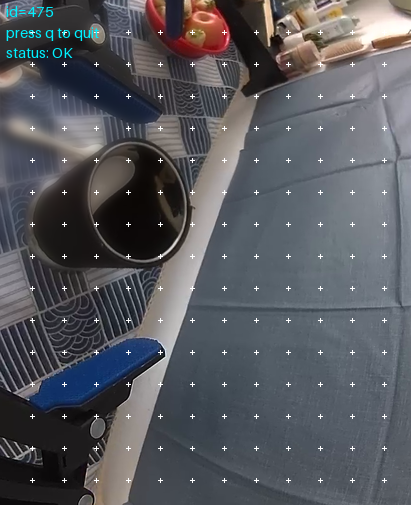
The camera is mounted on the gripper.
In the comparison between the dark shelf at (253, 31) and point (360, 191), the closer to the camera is point (360, 191).
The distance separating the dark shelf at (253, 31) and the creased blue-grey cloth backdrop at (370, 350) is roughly 69.3 centimeters.
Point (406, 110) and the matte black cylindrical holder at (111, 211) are 45.3 centimeters apart.
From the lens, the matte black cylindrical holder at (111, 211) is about 30.5 centimeters away.
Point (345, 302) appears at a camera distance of 29.4 centimeters.
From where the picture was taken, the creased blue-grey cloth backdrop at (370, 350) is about 25.0 centimeters away.
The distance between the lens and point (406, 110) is 35.9 centimeters.
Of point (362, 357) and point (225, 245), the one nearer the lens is point (362, 357).
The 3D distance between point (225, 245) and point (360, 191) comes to 21.7 centimeters.
